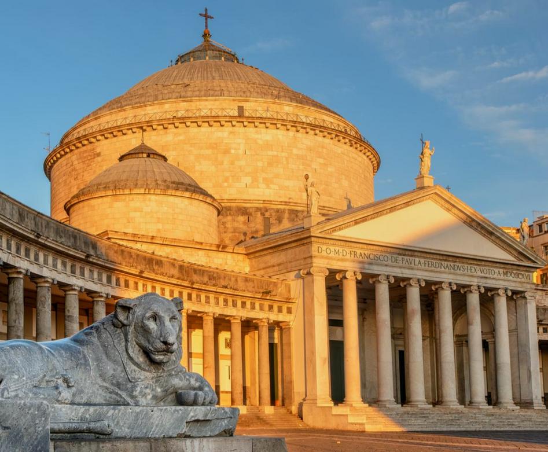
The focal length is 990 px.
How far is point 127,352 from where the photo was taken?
7.61m

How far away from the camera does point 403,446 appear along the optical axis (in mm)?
29609

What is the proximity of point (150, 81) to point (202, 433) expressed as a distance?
57.4 m

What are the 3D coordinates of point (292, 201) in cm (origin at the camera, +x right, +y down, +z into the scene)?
(106, -143, 5700)

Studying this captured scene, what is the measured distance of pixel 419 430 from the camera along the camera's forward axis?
43.7m

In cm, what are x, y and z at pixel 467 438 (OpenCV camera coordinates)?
(706, 774, 3622)

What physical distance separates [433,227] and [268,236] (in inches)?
328

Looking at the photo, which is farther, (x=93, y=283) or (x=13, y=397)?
(x=93, y=283)

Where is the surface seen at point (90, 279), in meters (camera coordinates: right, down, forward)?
(-6.48, 1.88, 35.12)

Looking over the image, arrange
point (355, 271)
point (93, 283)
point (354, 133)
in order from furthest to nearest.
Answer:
point (354, 133)
point (355, 271)
point (93, 283)

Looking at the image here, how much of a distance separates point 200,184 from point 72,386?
49.4m

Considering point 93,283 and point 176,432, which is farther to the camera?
point 93,283

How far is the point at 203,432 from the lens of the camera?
7516 mm

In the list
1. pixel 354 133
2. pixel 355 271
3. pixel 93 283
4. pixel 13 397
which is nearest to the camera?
pixel 13 397

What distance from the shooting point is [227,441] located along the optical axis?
7.38m

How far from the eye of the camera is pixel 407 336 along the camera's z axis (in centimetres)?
4916

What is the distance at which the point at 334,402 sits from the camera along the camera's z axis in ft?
162

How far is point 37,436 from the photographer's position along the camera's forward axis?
6.13m

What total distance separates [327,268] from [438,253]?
7312 millimetres

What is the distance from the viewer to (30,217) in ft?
99.1

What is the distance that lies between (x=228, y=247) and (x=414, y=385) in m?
11.2

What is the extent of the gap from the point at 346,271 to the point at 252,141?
46.9 feet
